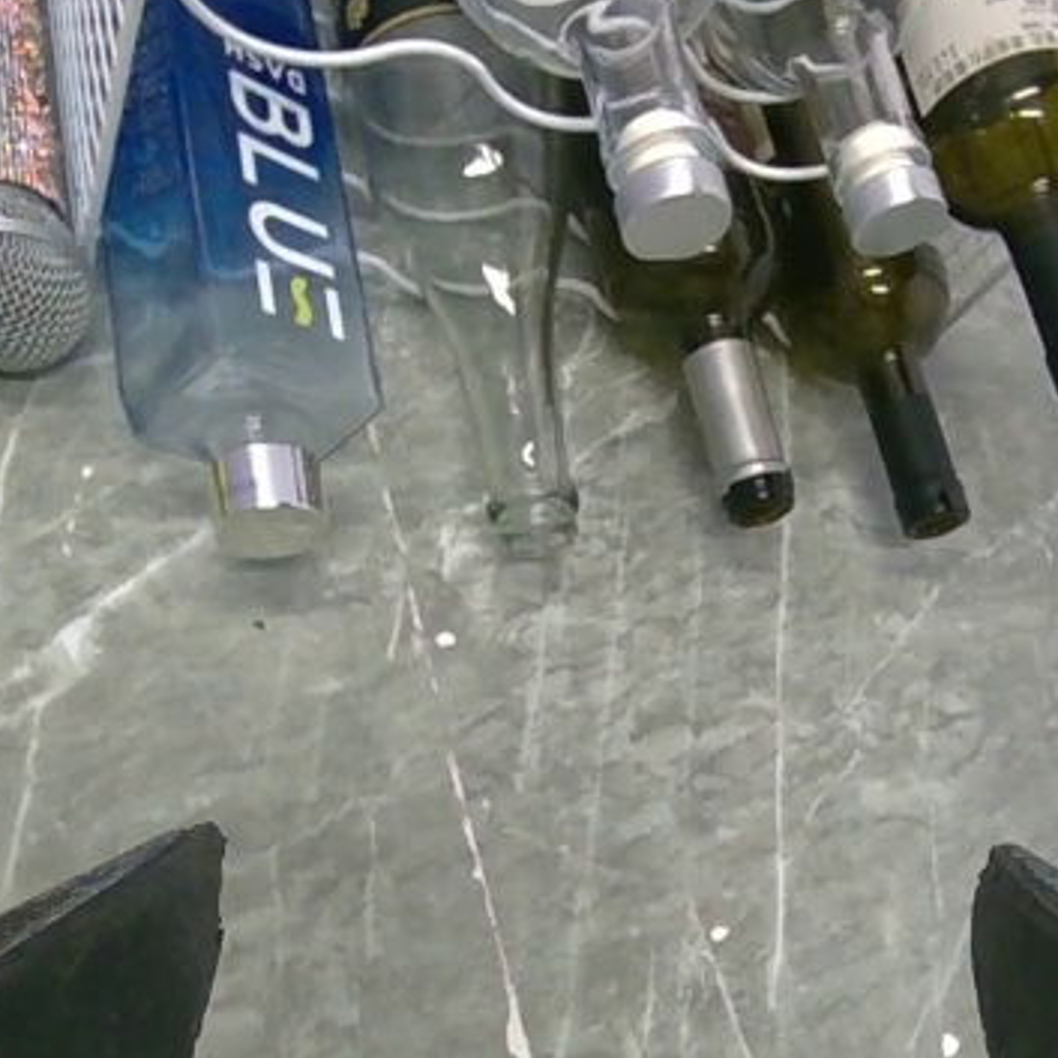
(1) At what distance from the camera does the blue bottle @ (232, 265) appear? Use cm. Reply in plain English.
Solution: Maybe 37.7 centimetres.
(2) Width across the silver cap @ (265, 478), please. Use cm. Reply in plain English.
Solution: 3.0 centimetres wide.
(3) Determine the distance from the silver cap @ (265, 478) to the dark green wine bottle @ (999, 49). Use cm. Reply in plain English.
Solution: Approximately 30.5 centimetres.
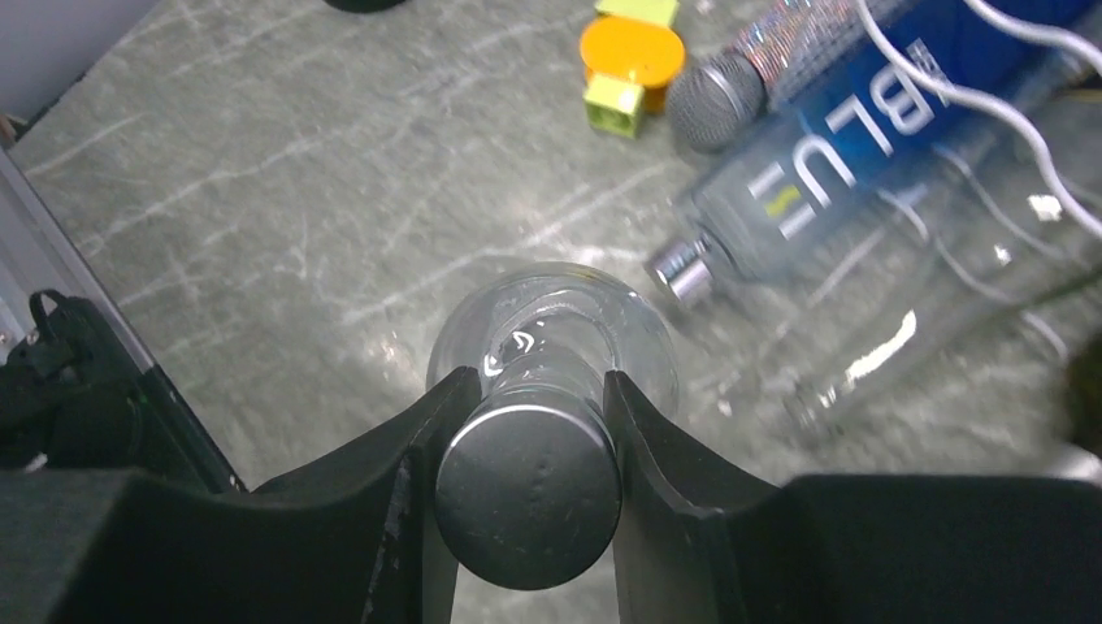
(4) At what distance from the camera does the silver cap @ (679, 272) appear? Use cm. Reply in plain English.
Solution: Maybe 28.3 centimetres.
